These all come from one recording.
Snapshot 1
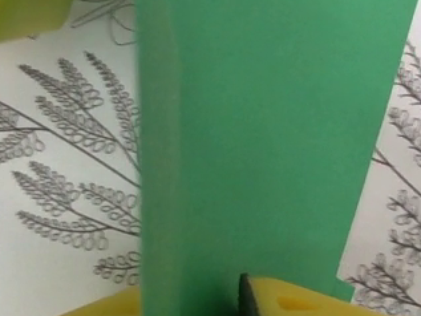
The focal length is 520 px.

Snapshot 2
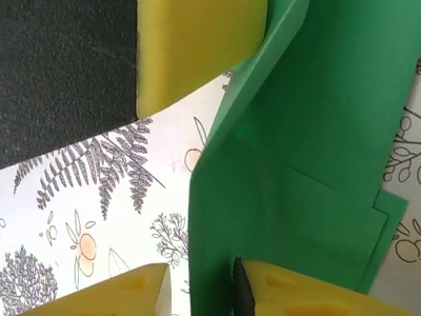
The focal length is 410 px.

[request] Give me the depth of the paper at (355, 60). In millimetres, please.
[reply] about 97 mm
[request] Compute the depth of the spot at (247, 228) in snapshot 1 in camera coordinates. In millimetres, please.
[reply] about 109 mm
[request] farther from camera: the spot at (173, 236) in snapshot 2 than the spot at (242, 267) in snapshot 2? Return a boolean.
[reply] true
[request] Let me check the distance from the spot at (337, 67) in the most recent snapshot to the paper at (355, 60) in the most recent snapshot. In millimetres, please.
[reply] about 4 mm
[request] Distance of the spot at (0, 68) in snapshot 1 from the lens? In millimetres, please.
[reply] about 105 mm
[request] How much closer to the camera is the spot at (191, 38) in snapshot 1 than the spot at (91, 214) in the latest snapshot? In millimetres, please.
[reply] 53 mm
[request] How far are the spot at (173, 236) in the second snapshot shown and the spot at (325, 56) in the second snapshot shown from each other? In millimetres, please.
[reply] about 76 mm
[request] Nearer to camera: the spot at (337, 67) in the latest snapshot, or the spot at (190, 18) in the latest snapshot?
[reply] the spot at (190, 18) in the latest snapshot
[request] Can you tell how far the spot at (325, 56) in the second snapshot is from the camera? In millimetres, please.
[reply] about 100 mm
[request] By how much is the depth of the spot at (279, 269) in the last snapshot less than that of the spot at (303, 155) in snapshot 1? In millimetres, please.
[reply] 29 mm
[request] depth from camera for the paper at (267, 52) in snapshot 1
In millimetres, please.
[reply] about 114 mm
